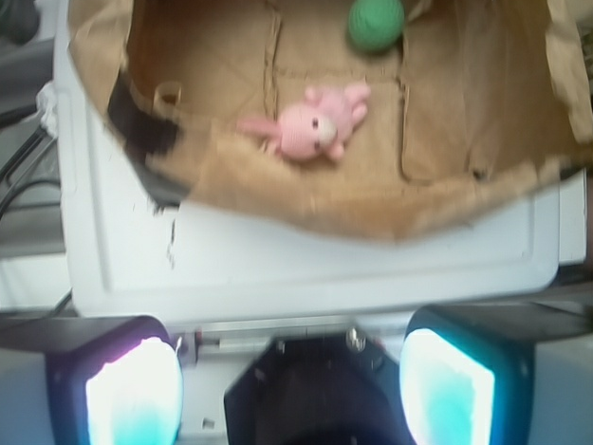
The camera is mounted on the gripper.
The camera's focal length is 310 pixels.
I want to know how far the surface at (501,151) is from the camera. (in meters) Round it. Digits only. 0.23
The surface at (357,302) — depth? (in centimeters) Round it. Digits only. 26
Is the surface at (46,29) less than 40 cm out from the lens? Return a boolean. True
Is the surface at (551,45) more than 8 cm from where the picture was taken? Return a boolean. True
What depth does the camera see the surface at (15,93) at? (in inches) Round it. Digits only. 12
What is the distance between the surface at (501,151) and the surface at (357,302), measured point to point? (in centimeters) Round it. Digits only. 16
